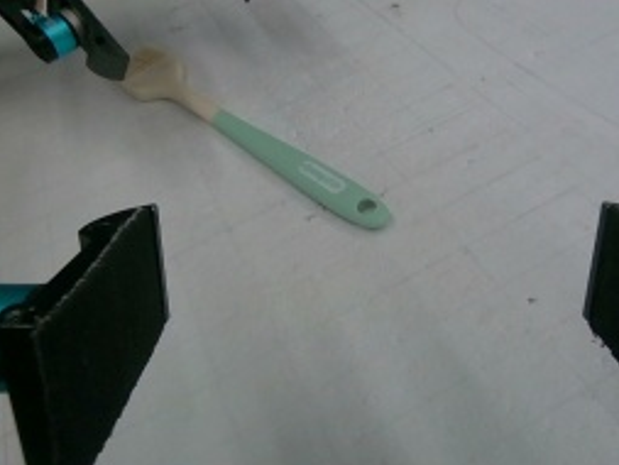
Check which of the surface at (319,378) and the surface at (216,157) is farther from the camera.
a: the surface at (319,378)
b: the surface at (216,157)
b
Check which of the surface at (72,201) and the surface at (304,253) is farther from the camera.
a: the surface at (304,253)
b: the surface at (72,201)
b
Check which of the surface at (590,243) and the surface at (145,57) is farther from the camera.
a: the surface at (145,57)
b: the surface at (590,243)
a
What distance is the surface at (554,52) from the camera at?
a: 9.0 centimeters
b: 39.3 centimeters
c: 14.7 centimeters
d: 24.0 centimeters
d
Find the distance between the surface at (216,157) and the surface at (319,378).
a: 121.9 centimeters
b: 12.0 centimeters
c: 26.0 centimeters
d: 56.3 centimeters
b
